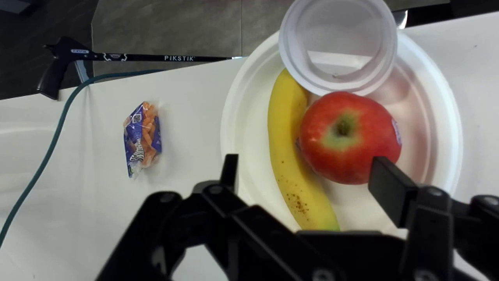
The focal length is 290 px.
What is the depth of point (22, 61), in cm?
371.8
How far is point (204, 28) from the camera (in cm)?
165.8
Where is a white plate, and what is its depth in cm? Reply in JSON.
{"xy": [414, 96], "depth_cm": 21.3}
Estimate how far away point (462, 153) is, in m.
0.200
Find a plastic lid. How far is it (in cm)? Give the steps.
Position in the image: (338, 32)
Edges: (278, 47), (396, 47)
Apparent size = 396 − 278 = 118 px
Real size ≈ 9.1 cm
Distance = focal length × real size ÷ apparent size = 290 × 9.1 ÷ 118 = 22.4 cm
